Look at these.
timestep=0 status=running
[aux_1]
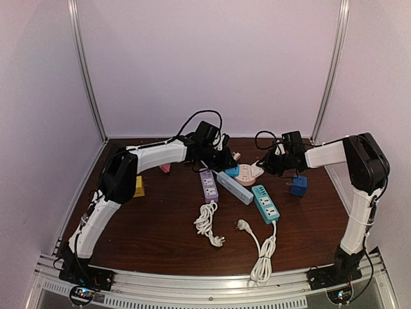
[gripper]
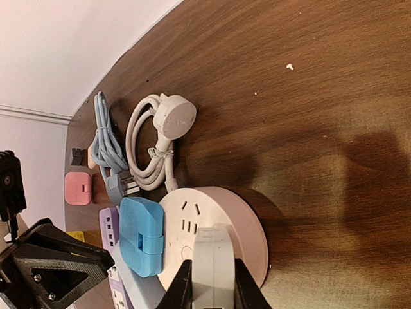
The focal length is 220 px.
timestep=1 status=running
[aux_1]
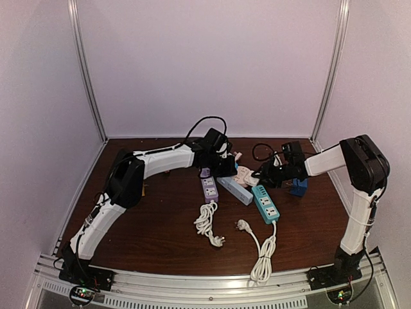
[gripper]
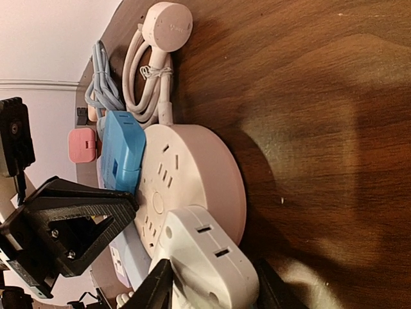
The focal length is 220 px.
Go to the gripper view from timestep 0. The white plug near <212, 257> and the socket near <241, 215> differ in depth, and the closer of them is the white plug.
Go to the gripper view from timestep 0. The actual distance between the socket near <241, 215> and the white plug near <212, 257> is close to 5.1 cm.
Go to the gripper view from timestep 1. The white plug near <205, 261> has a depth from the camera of 7.3 cm.
